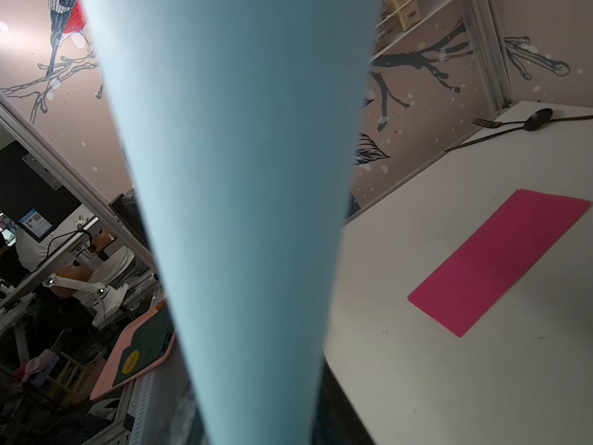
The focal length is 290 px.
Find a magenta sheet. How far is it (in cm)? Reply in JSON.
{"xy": [499, 260], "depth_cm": 48.4}
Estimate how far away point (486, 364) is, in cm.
39.8
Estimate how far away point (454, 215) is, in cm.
60.4
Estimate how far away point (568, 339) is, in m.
0.366
